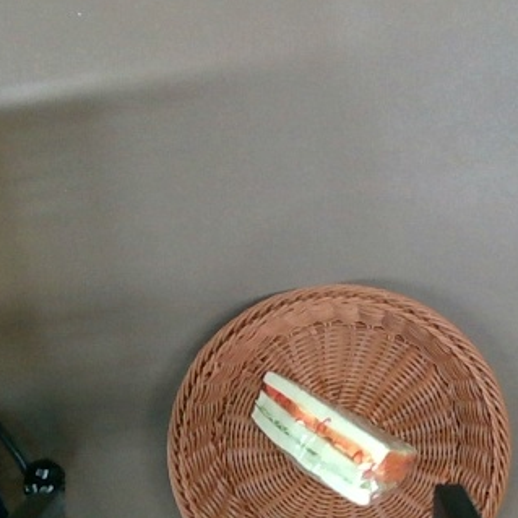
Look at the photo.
What's the grasp width for the triangular sandwich? Reply in plain English.
The span of the triangular sandwich from edge to edge is 5.8 centimeters.
How long is the triangular sandwich in actual size? Reply in plain English.
The true length of the triangular sandwich, not its pixel size, is 14.6 centimeters.
Find the real distance, not the image one, between the round woven basket near (234, 496) and the matte counter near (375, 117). Reply in plain English.
Measured in 3D, the distance from the round woven basket to the matte counter is 36.6 centimeters.
